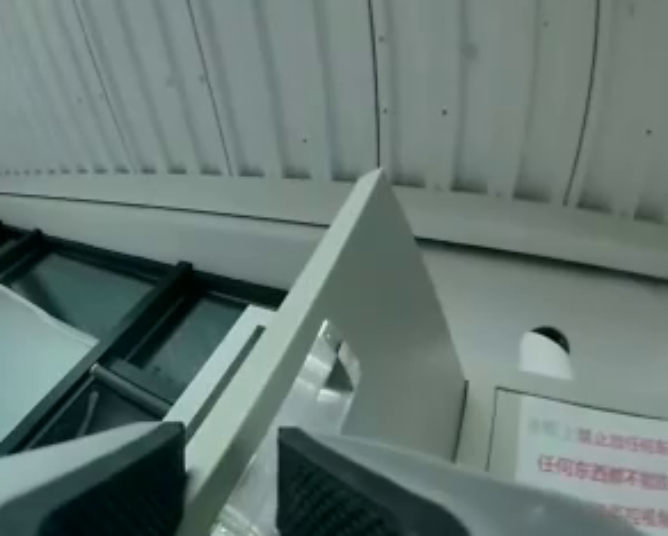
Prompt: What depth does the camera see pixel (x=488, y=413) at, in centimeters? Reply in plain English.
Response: Pixel (x=488, y=413) lies at roughly 31.1 cm from the camera.

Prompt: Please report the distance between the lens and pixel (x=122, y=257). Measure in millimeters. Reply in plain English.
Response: From where the picture was taken, pixel (x=122, y=257) is about 1882 mm away.

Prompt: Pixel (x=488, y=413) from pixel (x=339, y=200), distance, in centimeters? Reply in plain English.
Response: Pixel (x=488, y=413) and pixel (x=339, y=200) sit about 121.9 cm from each other.

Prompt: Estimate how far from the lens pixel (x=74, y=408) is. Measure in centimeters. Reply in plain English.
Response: The distance from the camera to pixel (x=74, y=408) is 104.7 cm.

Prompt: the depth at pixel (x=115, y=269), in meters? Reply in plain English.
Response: The estimated depth of pixel (x=115, y=269) from the camera is 1.912 m.

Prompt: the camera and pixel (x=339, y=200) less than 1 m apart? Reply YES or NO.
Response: NO

